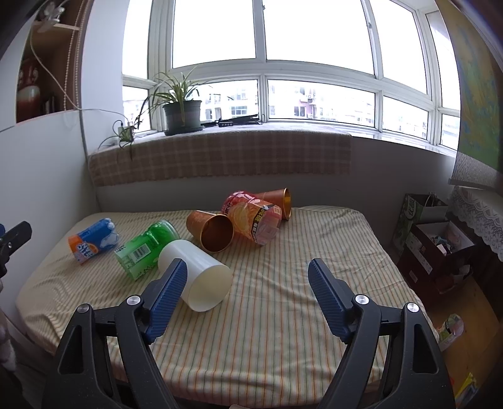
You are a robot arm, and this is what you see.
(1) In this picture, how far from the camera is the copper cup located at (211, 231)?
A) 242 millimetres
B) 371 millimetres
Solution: B) 371 millimetres
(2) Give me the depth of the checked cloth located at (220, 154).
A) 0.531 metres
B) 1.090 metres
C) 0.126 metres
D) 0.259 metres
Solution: A) 0.531 metres
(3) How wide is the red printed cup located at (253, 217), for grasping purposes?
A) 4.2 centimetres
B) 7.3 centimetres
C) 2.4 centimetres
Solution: B) 7.3 centimetres
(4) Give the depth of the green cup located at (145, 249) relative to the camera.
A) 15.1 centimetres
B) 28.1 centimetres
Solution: B) 28.1 centimetres
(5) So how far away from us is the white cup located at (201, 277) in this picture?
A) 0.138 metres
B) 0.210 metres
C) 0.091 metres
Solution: B) 0.210 metres
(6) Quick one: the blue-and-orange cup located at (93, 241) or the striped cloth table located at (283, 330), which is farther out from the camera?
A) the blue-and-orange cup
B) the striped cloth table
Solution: A) the blue-and-orange cup
